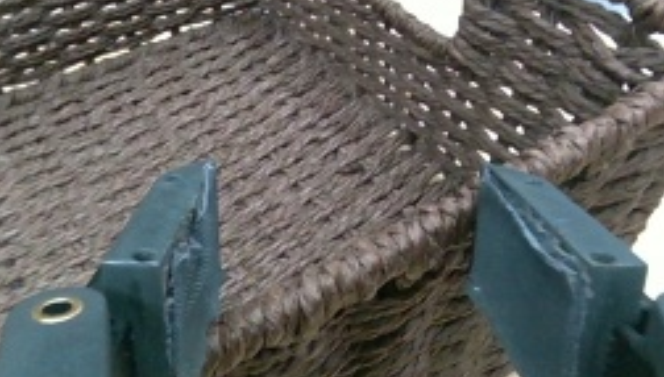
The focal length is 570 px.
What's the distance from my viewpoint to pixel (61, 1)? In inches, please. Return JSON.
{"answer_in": 11.7}

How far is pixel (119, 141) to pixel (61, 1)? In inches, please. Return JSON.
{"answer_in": 3.6}

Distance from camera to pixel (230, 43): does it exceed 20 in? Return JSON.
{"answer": false}

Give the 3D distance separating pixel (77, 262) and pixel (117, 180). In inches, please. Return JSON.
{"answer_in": 1.7}

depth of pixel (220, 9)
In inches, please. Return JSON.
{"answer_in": 13.7}

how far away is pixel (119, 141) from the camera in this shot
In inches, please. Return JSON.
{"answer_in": 10.8}

